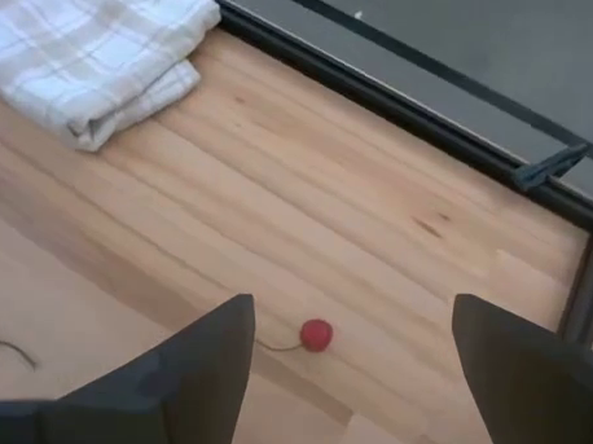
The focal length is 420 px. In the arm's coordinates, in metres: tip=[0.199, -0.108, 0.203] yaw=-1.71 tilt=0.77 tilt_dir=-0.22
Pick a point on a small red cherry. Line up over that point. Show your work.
Small red cherry: at (316, 335)
Spot straight below the gripper: (311, 377)
Gap right in the image ≈ 0.003 m
Gap up in the image ≈ 0.030 m
Image right, in the arm's axes = (cos(yaw), sin(yaw)) = (cos(-1.71), sin(-1.71)) = (-0.139, -0.990)
Image up, in the arm's axes = (-sin(yaw), cos(yaw)) = (0.990, -0.139)
Move = gap right * image right + gap up * image up = 0.003 * (-0.139, -0.990) + 0.030 * (0.990, -0.139) = (0.029, -0.007) m
New position = tip + move = (0.199, -0.108) + (0.029, -0.007) = (0.228, -0.115) m
Distance to move = sqrt(0.029^2 + (-0.007)^2) = 0.030 m
Lined up before the move (within 0.02 m)? 0.030 >= 0.02, so no
